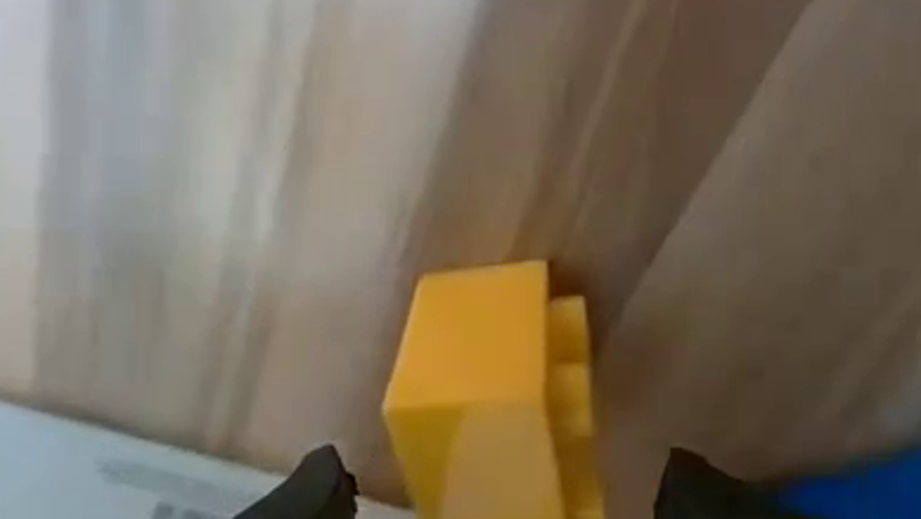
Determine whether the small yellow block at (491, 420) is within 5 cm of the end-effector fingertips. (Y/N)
Y

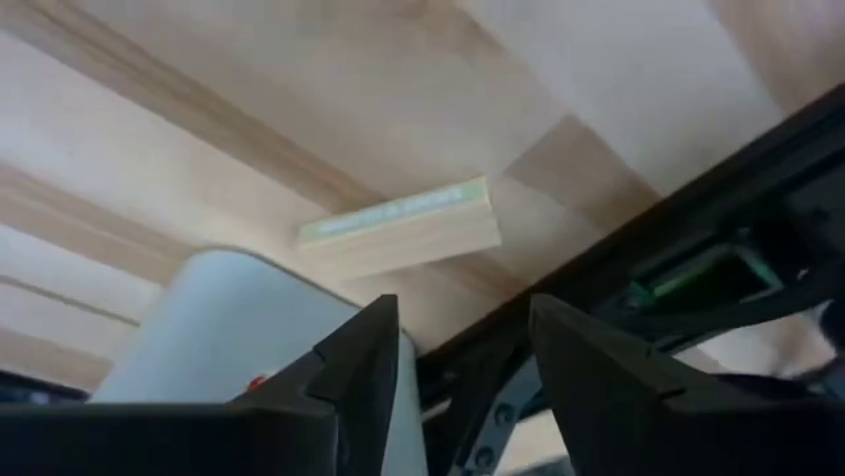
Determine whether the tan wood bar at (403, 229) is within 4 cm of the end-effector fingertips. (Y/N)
N

